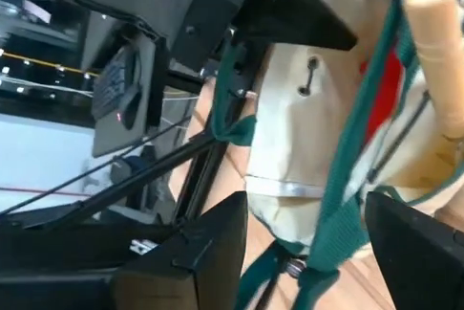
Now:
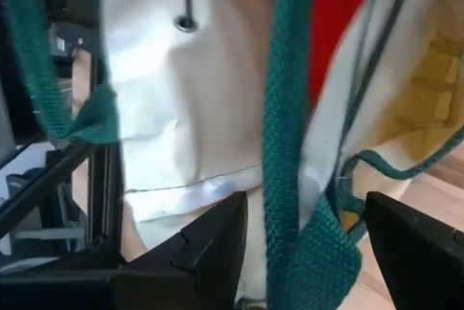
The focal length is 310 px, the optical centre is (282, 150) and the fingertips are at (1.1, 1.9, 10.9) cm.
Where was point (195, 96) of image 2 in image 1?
[297, 132]
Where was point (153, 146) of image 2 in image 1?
[267, 153]
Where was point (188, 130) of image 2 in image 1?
[288, 151]
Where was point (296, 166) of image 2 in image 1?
[345, 181]
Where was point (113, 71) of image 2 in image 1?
[261, 107]
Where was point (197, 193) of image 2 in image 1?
[283, 187]
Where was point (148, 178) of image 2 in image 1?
[260, 170]
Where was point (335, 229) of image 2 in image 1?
[358, 213]
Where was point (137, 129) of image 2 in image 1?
[262, 143]
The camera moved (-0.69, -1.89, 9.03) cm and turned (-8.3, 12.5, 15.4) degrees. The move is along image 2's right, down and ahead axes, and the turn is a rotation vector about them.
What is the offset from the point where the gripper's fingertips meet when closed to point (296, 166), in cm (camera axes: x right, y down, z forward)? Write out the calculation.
Match in image 1: (345, 181)
Lens distortion: small
Without the rotation = (345, 181) rotated by (8.3, -12.5, -15.4) degrees = (277, 128)
Shift in y = 128 - 166 = -38 px
Pixels from centre = 128 - 150 = -22 px
Depth = (focal length * move down - pixels from centre * move ahead) / shift = (310 * (-1.89) - (-22) * 9.03) / (-38) = (-585.9 - (-198.66)) / (-38) = -387.24 / (-38) = 10.2 cm
Right of the camera = (x - centre x) * depth / focal length = (296 - 282) * 10.2 / 310 = 0.5 cm
Down from the camera = (y - centre y) * depth / focal length = (166 - 150) * 10.2 / 310 = 0.5 cm
From the fingertips = (right, down, depth) - fingertips = (0.5, 0.5, 10.2) - (1.1, 1.9, 10.9) = (-0.6, -1.4, -0.7) cm
Between the fingers? maybe
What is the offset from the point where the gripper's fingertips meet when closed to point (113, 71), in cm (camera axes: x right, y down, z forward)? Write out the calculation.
Match in image 1: (261, 107)
Lens distortion: small
Without the rotation = (261, 107) rotated by (8.3, -12.5, -15.4) degrees = (172, 75)
Shift in x = 172 - 113 = 59 px
Pixels from centre = 172 - 282 = -110 px
Depth = (focal length * move right - pixels from centre * move ahead) / shift = (310 * (-0.69) - (-110) * 9.03) / 59 = (-213.9 - (-993.3)) / 59 = 779.4 / 59 = 13.2 cm
Right of the camera = (x - centre x) * depth / focal length = (113 - 282) * 13.2 / 310 = -7.2 cm
Down from the camera = (y - centre y) * depth / focal length = (71 - 150) * 13.2 / 310 = -3.4 cm
From the fingertips = (right, down, depth) - fingertips = (-7.2, -3.4, 13.2) - (1.1, 1.9, 10.9) = (-8.3, -5.3, 2.3) cm
Between the fingers? no
